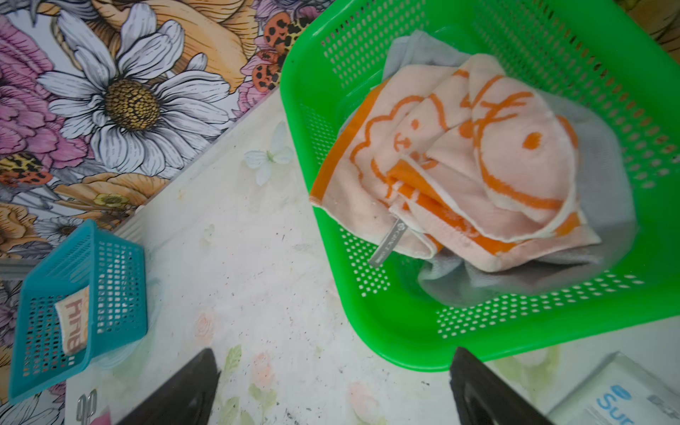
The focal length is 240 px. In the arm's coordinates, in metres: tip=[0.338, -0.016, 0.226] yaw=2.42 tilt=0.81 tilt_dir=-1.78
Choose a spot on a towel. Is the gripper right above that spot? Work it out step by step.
Towel: pixel (454, 152)
Where the gripper would land: (406, 311)
Offset right in the image ≈ 0.057 m
Offset up in the image ≈ 0.134 m
Image right, in the arm's axes = (cos(yaw), sin(yaw)) = (cos(2.42), sin(2.42)) = (-0.751, 0.661)
Image up, in the arm's axes = (-sin(yaw), cos(yaw)) = (-0.661, -0.751)
Move = offset right * image right + offset up * image up = 0.057 * (-0.751, 0.661) + 0.134 * (-0.661, -0.751) = (-0.131, -0.063) m
New position = tip + move = (0.338, -0.016) + (-0.131, -0.063) = (0.207, -0.079) m
Distance to move = sqrt((-0.131)^2 + (-0.063)^2) = 0.145 m
Lined up (within 0.02 m)? 0.145 >= 0.02, so no
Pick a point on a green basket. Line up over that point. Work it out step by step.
Green basket: pixel (572, 46)
Where the gripper would land: (406, 311)
Offset right in the image ≈ 0.148 m
Offset up in the image ≈ 0.200 m
Image right, in the arm's axes = (cos(yaw), sin(yaw)) = (cos(2.42), sin(2.42)) = (-0.751, 0.661)
Image up, in the arm's axes = (-sin(yaw), cos(yaw)) = (-0.661, -0.751)
Move = offset right * image right + offset up * image up = 0.148 * (-0.751, 0.661) + 0.200 * (-0.661, -0.751) = (-0.243, -0.052) m
New position = tip + move = (0.338, -0.016) + (-0.243, -0.052) = (0.095, -0.068) m
Distance to move = sqrt((-0.243)^2 + (-0.052)^2) = 0.249 m
Already lined up (within 0.02 m)? 0.249 >= 0.02, so no
